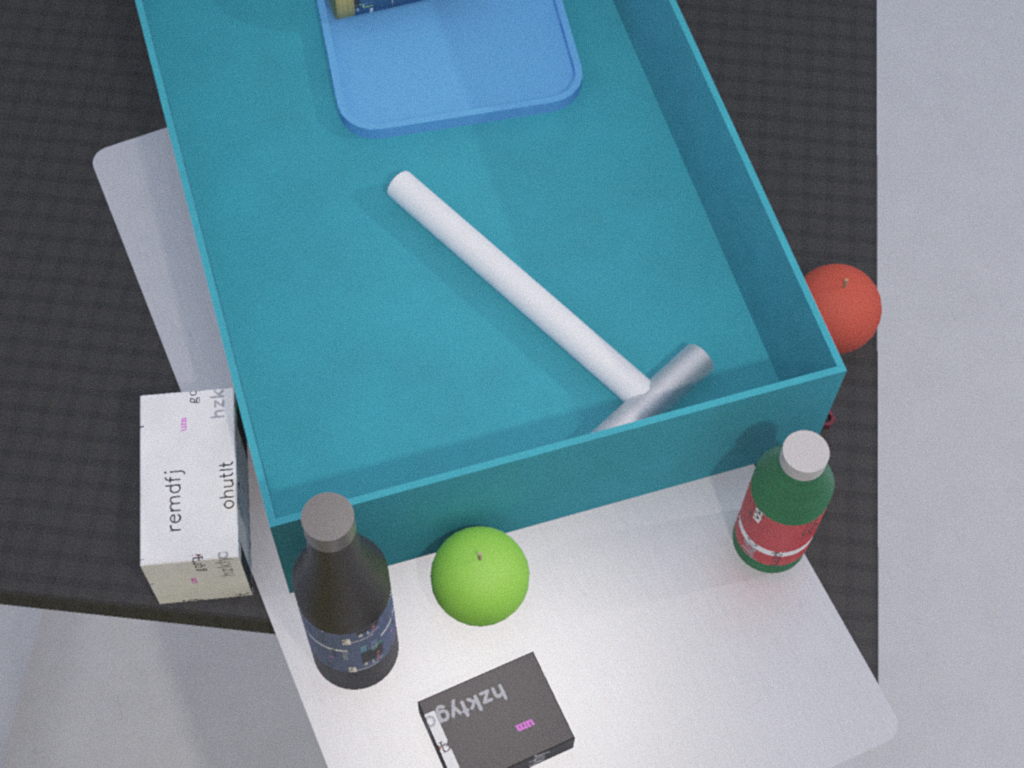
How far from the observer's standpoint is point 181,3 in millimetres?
1362

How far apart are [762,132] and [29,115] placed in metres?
0.61

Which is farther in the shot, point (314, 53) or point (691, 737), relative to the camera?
point (314, 53)

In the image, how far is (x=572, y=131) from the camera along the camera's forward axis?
1.30 metres

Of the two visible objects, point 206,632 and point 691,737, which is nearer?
point 691,737

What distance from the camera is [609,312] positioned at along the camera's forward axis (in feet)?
4.02

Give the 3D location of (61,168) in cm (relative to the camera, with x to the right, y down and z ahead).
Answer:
(-36.7, -17.5, 128.3)

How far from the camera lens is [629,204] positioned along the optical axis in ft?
4.17

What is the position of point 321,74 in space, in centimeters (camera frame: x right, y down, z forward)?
(-16.1, -26.1, 132.9)

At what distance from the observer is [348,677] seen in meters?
1.06

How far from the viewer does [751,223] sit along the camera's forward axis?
1168 millimetres

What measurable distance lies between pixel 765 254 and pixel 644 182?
0.540 ft

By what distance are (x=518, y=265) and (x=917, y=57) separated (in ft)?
4.23

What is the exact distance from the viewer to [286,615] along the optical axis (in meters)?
1.11

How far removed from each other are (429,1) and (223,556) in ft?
1.84

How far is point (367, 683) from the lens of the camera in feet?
3.53

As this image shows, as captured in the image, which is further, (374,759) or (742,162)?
(742,162)
